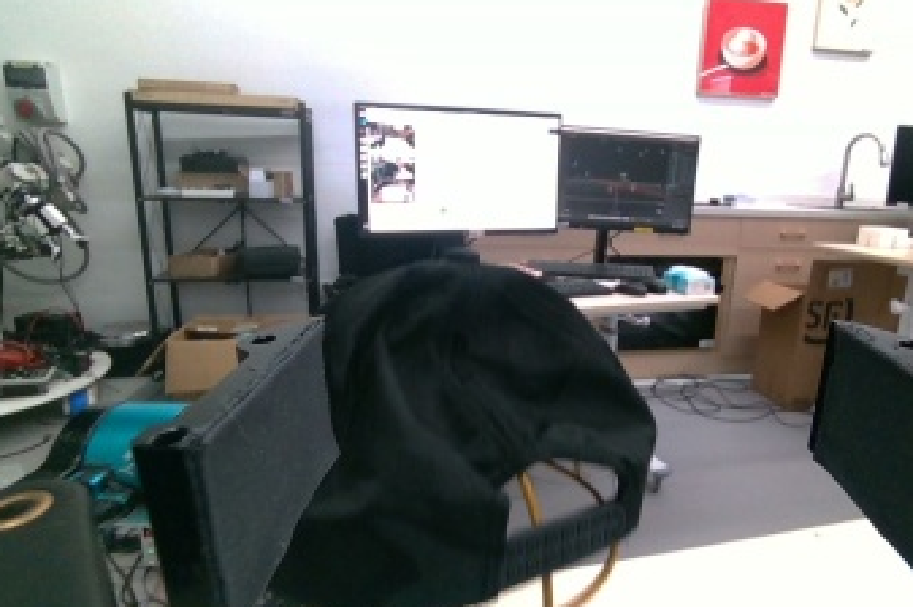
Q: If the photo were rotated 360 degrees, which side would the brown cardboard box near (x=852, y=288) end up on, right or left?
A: right
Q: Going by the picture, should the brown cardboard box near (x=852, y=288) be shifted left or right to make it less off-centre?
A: left
